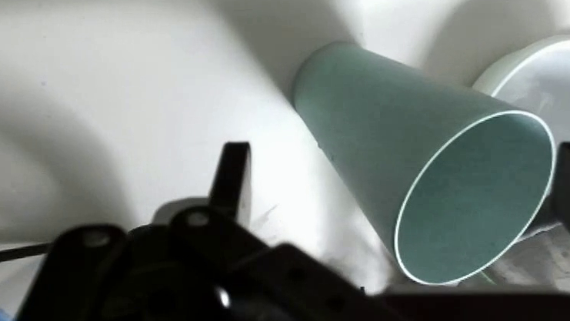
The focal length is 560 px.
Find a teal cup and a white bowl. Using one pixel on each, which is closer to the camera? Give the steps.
Teal cup: at (442, 194), depth ~ 28.3 cm
White bowl: at (548, 78), depth ~ 41.4 cm
Depths: 28.3 < 41.4
Closer: teal cup
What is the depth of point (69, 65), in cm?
27.3
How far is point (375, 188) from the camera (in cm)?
23.9
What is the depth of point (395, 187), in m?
0.223
